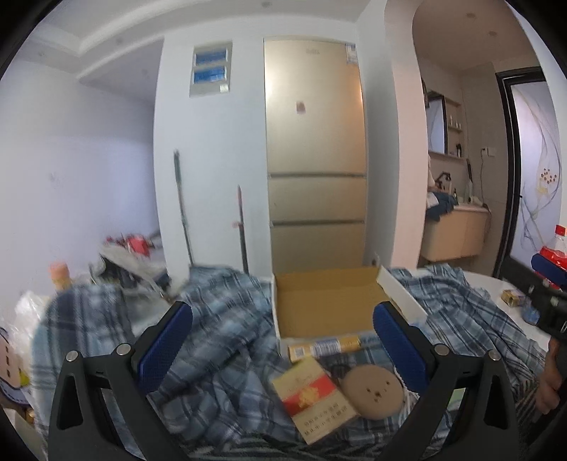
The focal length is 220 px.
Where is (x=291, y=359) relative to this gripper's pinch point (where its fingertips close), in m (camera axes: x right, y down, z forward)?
(0.009, 0.100, 0.089)

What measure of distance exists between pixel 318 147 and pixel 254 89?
81.4 centimetres

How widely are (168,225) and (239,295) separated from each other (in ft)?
4.836

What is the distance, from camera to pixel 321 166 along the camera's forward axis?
102.8cm

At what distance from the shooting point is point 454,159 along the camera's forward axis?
4.800 ft

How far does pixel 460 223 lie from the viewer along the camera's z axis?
47.22 inches

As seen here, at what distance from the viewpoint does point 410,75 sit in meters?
0.912

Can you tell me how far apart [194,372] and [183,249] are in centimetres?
160.4

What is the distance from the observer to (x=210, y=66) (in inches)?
48.00

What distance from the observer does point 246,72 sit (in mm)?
1263

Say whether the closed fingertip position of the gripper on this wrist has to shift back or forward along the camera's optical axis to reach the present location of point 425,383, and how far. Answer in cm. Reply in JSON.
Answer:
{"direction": "back", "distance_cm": 7.9}

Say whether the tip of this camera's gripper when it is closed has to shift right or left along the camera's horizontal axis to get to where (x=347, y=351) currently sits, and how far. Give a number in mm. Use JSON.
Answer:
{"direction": "right", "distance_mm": 75}

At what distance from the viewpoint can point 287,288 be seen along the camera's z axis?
430 millimetres

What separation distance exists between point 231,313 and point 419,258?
1724 millimetres

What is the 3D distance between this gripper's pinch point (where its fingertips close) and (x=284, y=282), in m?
0.302

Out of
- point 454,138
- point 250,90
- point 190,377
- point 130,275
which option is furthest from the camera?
point 454,138

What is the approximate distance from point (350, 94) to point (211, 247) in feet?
4.720

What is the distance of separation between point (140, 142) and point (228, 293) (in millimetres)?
3447

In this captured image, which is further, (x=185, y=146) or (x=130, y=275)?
(x=185, y=146)

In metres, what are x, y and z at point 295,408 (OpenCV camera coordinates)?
(0.012, 0.166, 0.167)

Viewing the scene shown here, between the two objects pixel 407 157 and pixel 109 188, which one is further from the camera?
pixel 109 188

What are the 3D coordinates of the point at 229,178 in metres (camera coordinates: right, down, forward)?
(-0.388, -0.444, 1.508)

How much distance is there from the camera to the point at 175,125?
1.356 metres

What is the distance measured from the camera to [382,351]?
0.265 metres

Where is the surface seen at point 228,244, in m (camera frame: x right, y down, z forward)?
(-0.423, 0.040, 1.658)

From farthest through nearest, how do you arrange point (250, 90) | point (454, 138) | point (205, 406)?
point (454, 138), point (250, 90), point (205, 406)

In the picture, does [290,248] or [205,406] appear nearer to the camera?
[205,406]
